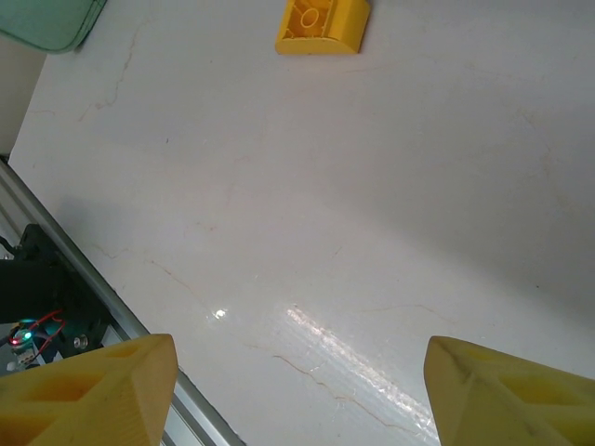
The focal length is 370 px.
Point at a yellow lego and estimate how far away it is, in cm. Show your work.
Position in the image: (317, 27)
Edges: (281, 26), (364, 26)
Size in the image = 364 - 281 = 83 px
True size ≈ 5.6 cm
Distance = focal length × true size / size in the image = 370 × 5.6 / 83 = 25.0 cm
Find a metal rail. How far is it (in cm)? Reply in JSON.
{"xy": [195, 423], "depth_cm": 26.9}
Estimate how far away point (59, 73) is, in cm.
46.7
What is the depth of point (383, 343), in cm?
20.3
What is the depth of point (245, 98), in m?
0.28
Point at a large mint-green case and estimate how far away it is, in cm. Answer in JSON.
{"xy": [48, 25], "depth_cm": 40.4}
